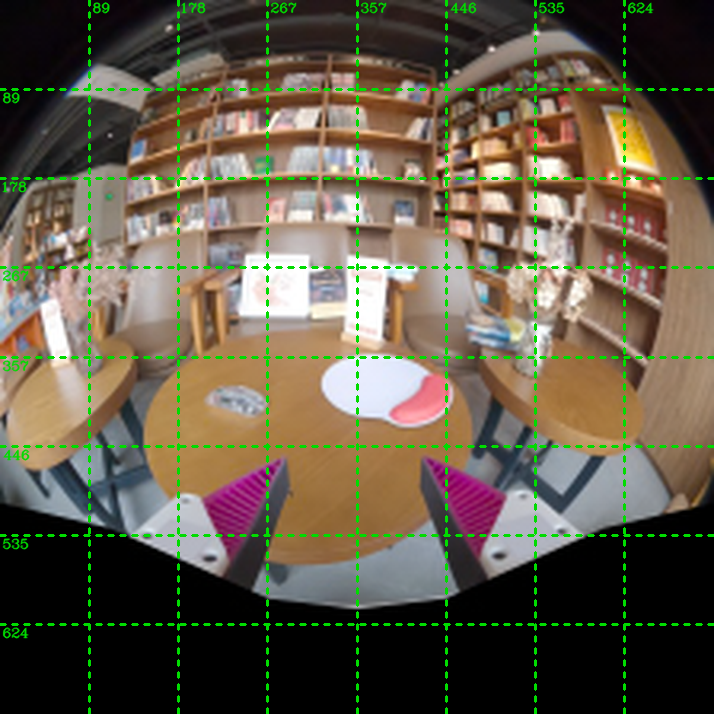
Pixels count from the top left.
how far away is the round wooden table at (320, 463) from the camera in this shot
36.0 centimetres
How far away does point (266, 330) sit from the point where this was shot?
101.7 centimetres
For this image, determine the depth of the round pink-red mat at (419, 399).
48.4 centimetres
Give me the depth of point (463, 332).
112.4 centimetres
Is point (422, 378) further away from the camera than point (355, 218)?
no
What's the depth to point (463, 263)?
134.7 centimetres
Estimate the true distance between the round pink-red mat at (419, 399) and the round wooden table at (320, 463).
21.4 centimetres
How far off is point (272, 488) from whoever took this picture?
11.7 centimetres
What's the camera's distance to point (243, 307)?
110.2 centimetres
